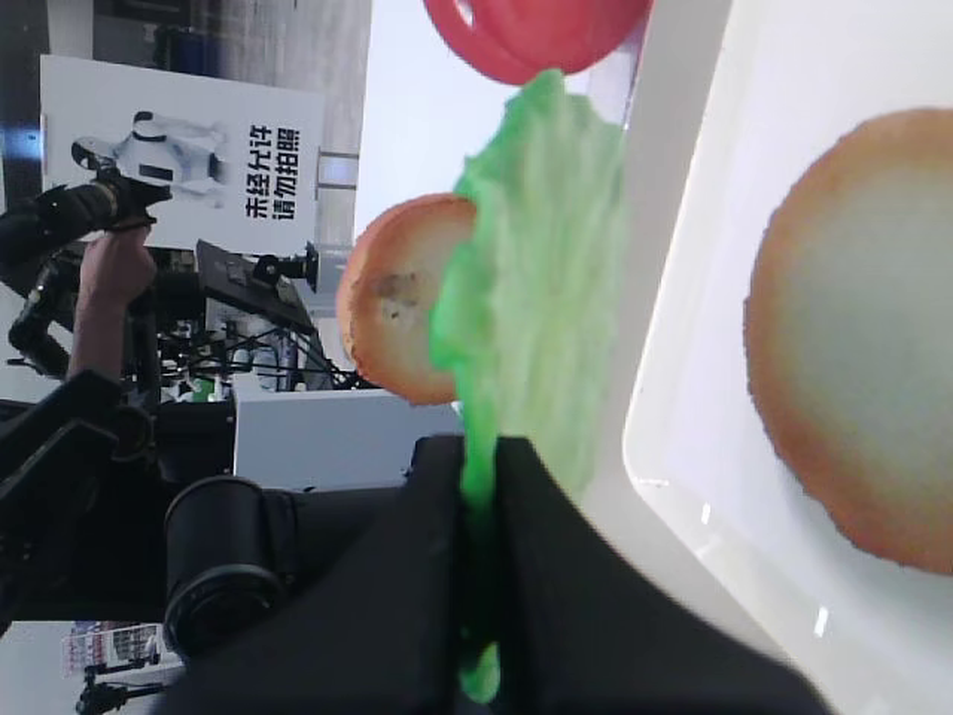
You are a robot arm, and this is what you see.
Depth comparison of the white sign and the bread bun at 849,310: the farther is the white sign.
